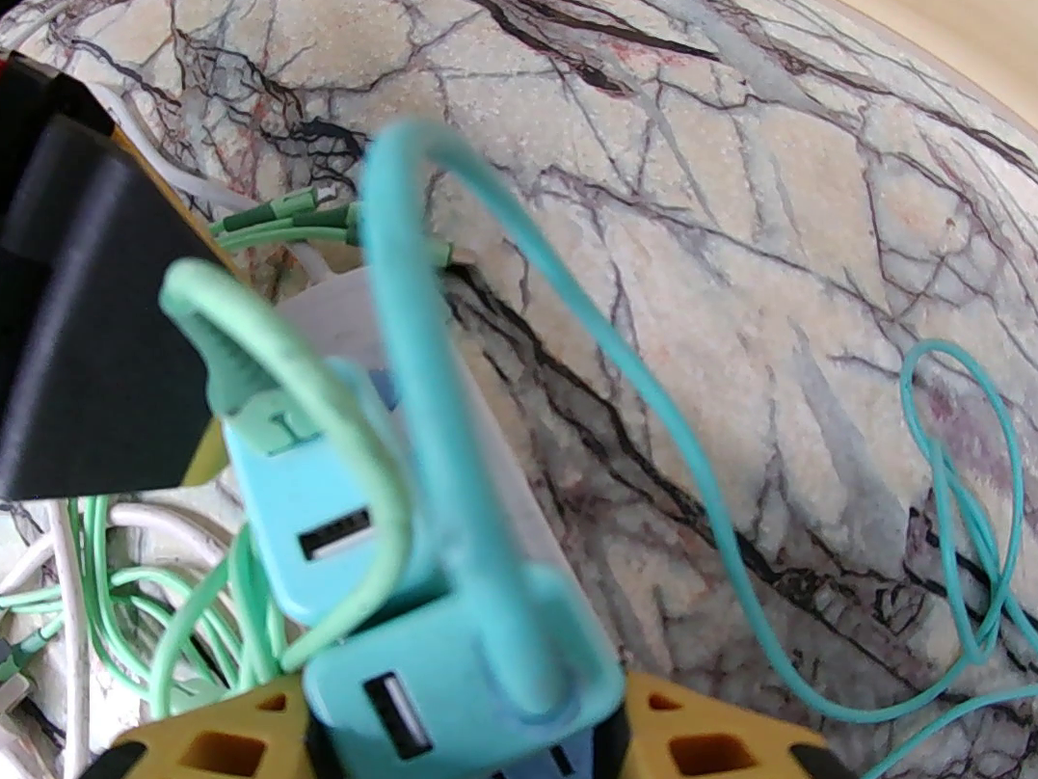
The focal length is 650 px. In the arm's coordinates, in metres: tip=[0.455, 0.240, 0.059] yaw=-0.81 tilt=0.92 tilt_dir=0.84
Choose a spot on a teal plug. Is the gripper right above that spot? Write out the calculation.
Teal plug: at (457, 687)
Spot straight below the gripper: (486, 659)
Gap right in the image ≈ -0.001 m
Gap up in the image ≈ -0.003 m
Image right, in the arm's axes = (cos(yaw), sin(yaw)) = (cos(-0.81), sin(-0.81)) = (0.689, -0.724)
Image up, in the arm's axes = (-sin(yaw), cos(yaw)) = (0.724, 0.689)
Move = gap right · image right + gap up · image up = -0.001 · (0.689, -0.724) + (-0.003) · (0.724, 0.689) = (-0.003, -0.001) m
Target = tip + move = (0.455, 0.240) + (-0.003, -0.001) = (0.452, 0.239) m
Distance to move = √((-0.003)² + (-0.001)²) = 0.003 m
Lined up (within 0.02 m)? 0.003 < 0.02, so yes
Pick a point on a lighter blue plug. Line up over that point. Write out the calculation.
Lighter blue plug: at (321, 514)
Spot straight below the gripper: (486, 659)
Gap right in the image ≈ -0.023 m
Gap up in the image ≈ 0.022 m
Image right, in the arm's axes = (cos(yaw), sin(yaw)) = (cos(-0.81), sin(-0.81)) = (0.689, -0.724)
Image up, in the arm's axes = (-sin(yaw), cos(yaw)) = (0.724, 0.689)
Move = gap right · image right + gap up · image up = -0.023 · (0.689, -0.724) + 0.022 · (0.724, 0.689) = (0.000, 0.032) m
Target = tip + move = (0.455, 0.240) + (0.000, 0.032) = (0.455, 0.272) m
Distance to move = √(0.000² + 0.032²) = 0.032 m
Lined up before the move (within 0.02 m)? 0.032 ≥ 0.02, so no
